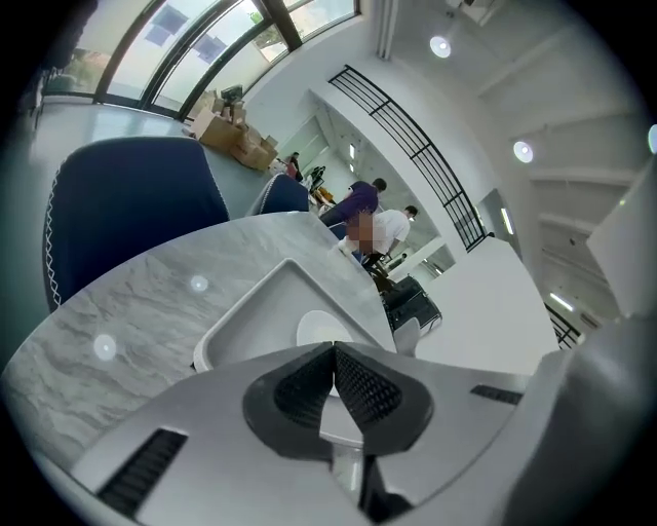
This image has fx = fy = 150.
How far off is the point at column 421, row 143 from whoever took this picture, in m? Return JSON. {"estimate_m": 2.90}
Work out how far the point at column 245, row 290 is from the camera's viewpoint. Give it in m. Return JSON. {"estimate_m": 0.22}
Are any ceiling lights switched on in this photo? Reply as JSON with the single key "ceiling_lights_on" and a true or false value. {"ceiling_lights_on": true}
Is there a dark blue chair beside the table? Yes, there is.
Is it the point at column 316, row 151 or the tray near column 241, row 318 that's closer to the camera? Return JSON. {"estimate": "tray near column 241, row 318"}
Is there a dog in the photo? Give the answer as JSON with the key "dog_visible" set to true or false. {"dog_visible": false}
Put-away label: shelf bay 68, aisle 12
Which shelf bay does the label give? The label gives shelf bay 68.
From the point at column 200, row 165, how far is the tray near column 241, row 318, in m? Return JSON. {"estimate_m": 0.31}
